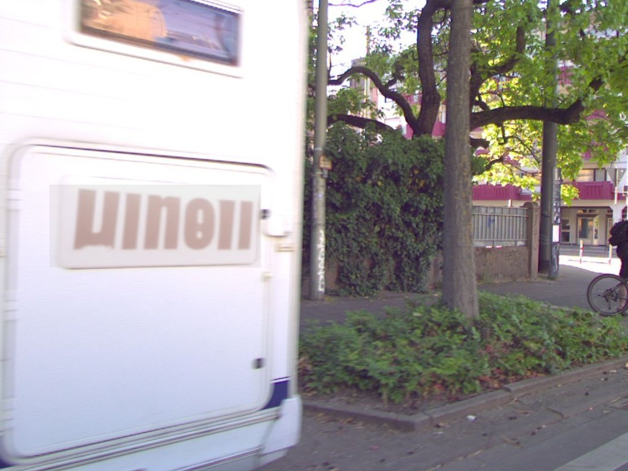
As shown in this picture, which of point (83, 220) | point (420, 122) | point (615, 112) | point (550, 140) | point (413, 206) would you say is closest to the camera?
point (83, 220)

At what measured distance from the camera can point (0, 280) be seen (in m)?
2.07

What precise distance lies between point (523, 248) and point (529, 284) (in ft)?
4.72

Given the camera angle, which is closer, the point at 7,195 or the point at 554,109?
the point at 7,195

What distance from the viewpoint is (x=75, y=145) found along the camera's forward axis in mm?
2182

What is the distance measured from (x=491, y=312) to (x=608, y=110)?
423 inches

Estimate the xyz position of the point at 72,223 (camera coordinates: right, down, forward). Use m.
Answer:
(-0.89, -0.04, 2.20)

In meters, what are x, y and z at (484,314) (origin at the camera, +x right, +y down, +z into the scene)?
(1.82, 0.81, 6.15)

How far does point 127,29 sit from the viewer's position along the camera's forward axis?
2.30 meters

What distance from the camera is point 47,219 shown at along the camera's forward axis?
2.16 m

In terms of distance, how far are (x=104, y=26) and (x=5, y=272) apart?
3.05 feet

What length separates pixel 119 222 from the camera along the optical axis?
7.73ft

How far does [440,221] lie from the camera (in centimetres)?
1177

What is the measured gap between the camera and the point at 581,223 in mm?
46557

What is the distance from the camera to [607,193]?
40.5m

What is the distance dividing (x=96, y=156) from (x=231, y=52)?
2.51 feet

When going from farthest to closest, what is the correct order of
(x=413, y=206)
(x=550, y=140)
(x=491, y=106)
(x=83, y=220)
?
1. (x=550, y=140)
2. (x=491, y=106)
3. (x=413, y=206)
4. (x=83, y=220)

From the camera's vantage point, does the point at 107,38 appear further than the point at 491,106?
No

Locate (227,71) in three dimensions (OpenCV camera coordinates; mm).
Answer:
(-374, -689, 2562)

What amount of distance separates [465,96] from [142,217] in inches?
175

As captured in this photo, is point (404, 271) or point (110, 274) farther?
point (404, 271)

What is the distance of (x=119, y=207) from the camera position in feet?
7.63

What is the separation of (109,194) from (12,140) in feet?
1.21
